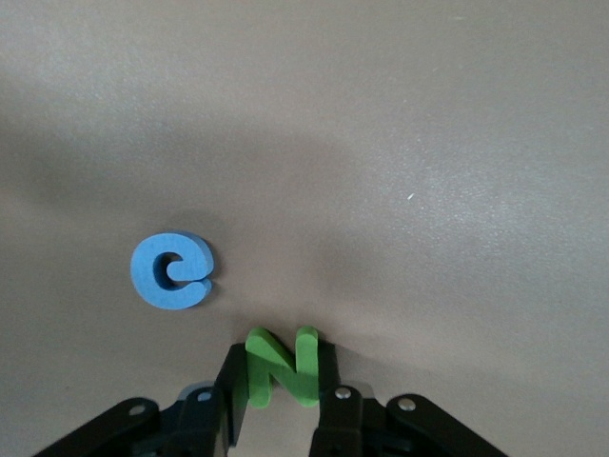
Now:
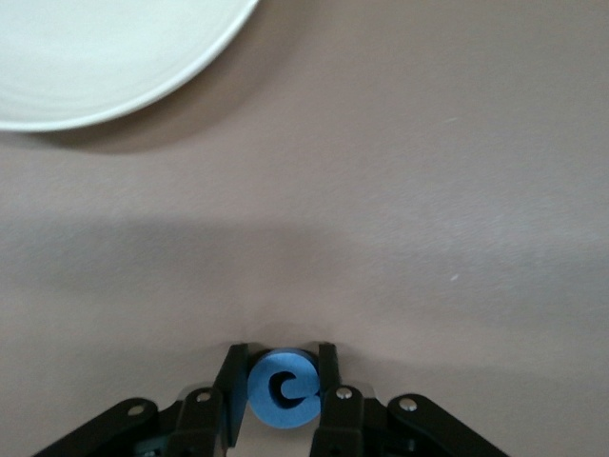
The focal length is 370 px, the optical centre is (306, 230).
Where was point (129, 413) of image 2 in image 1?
on the gripper
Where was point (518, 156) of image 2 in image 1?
[520, 79]
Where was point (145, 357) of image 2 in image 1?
[68, 204]
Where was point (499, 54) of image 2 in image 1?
out of view
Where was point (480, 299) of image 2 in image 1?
[432, 225]
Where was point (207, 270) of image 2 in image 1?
[150, 126]
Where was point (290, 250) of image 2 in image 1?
[244, 125]
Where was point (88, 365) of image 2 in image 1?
[6, 198]
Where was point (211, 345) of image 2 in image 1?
[140, 207]
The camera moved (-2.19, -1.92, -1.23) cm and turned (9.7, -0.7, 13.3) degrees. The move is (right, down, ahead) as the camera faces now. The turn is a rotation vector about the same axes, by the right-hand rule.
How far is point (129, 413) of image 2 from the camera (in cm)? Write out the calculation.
In image 1: it moves with the camera, so can't triangulate
Depth ≈ 10.5 cm
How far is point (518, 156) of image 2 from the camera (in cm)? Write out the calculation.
In image 1: (520, 79)
Lens distortion: small
Corrected for the turn = (520, 79) rotated by (-9.7, 0.7, -13.3) degrees = (481, 105)
Shift in y = 105 - 156 = -51 px
Pixels from centre = 105 - 230 = -125 px
Depth = (focal length * move down - pixels from centre * move ahead) / shift = (370 * (-1.92) - (-125) * (-1.23)) / (-51) = (-710.4 - 153.75) / (-51) = -864.15 / (-51) = 16.9 cm
